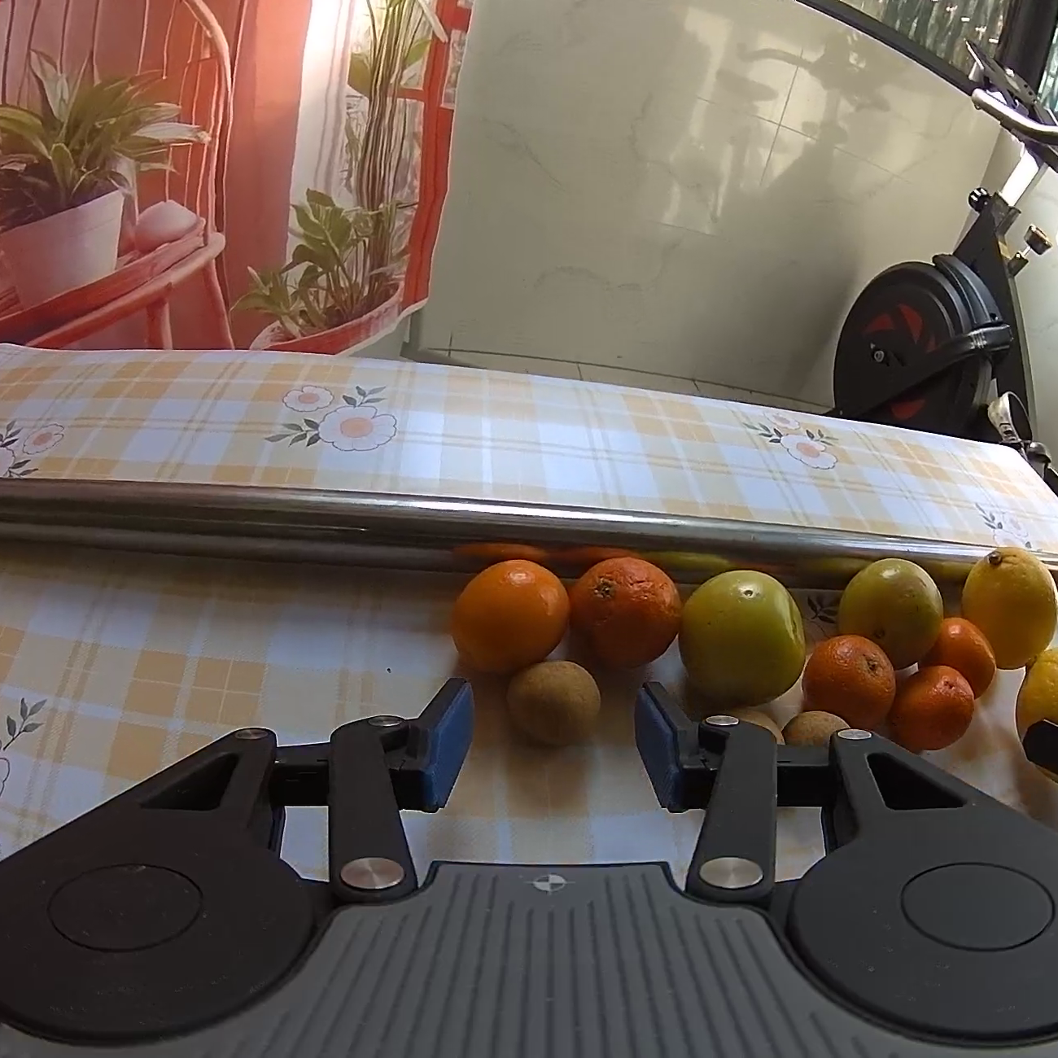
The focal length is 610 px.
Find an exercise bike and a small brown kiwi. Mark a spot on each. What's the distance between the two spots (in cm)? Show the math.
Exercise bike: at (930, 354), depth ~ 95.0 cm
Small brown kiwi: at (555, 699), depth ~ 18.0 cm
Difference in the image plane ~ 83.1 cm
Depth difference = 95.0 - 18.0 = 77.0 cm
Straight-line distance = sqrt(difference in the image plane**2 + depth difference**2) = sqrt(83.1**2 + 77.0**2) = 113.3 cm
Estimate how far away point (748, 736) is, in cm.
9.6
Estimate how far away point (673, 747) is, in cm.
10.7
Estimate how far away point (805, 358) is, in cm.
142.3
